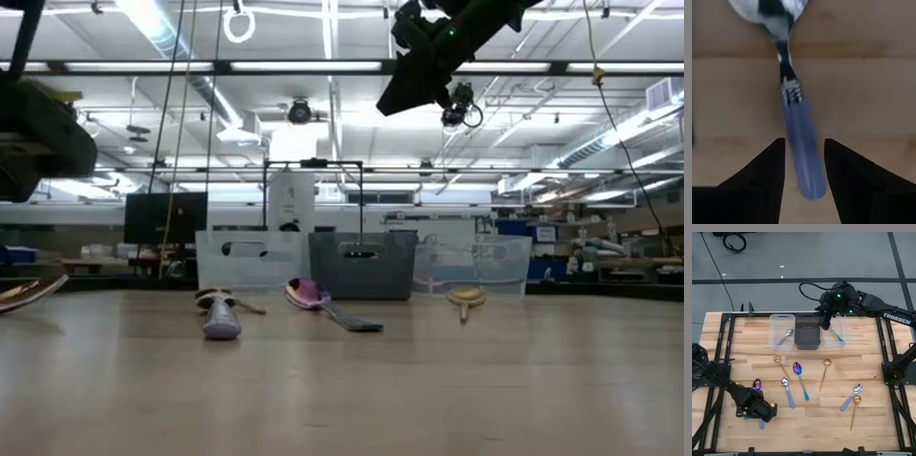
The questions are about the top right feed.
Q: Calculate the end-effector-frame translation, excluding approach, that aligns the gripper with the lavender-handled silver spoon near [790, 81]. I need it in millimetres. Roughly is fine. Digits only. Count right and up as positive.
A: [-9, 37]
